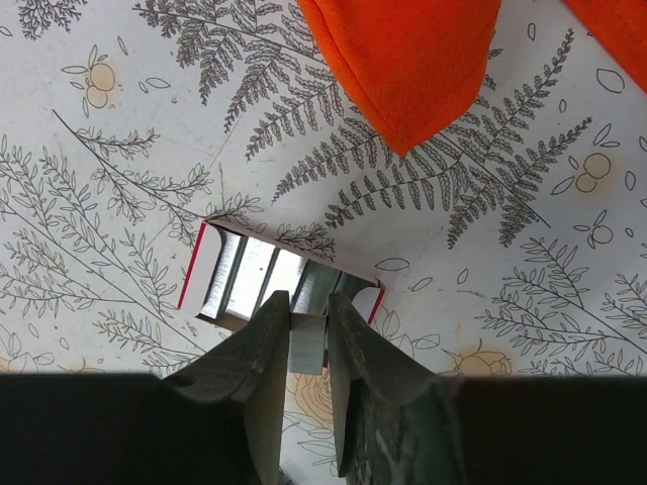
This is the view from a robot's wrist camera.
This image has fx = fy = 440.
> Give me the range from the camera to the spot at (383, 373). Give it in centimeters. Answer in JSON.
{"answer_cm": 7.9}
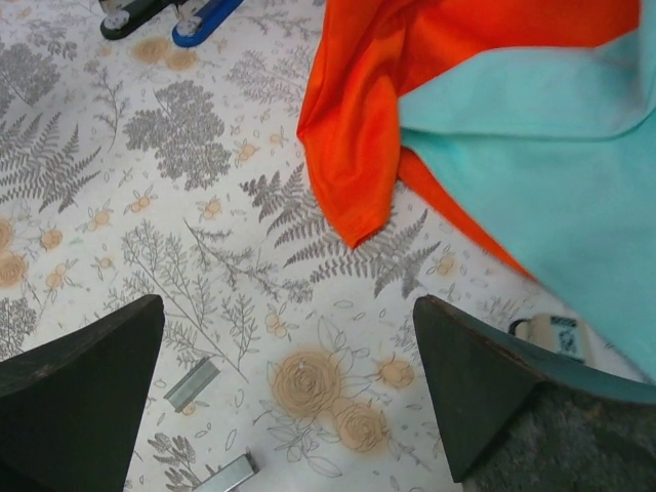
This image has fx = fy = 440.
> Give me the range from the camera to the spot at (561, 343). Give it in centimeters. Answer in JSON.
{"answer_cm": 24.0}
